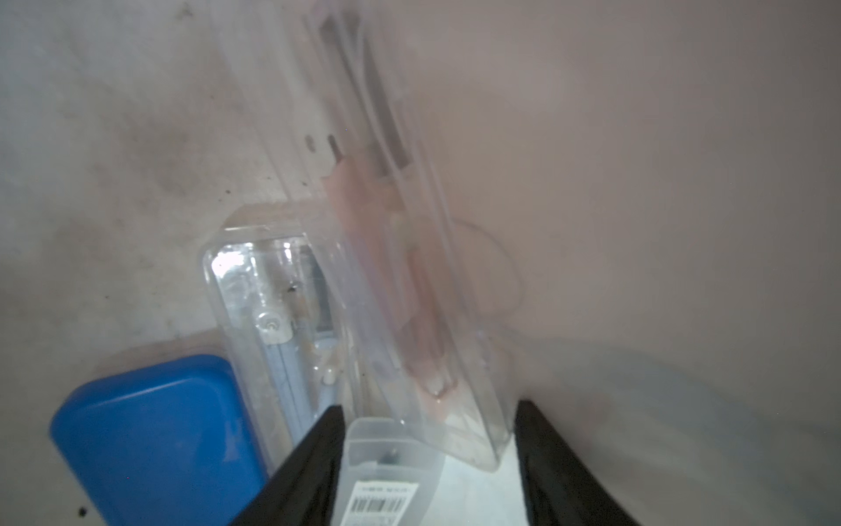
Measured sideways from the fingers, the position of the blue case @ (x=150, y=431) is 4.4 inches to the left.
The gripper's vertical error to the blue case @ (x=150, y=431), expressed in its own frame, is 1.0 inches down.
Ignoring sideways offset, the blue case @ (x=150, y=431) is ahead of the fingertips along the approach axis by 0.6 inches.
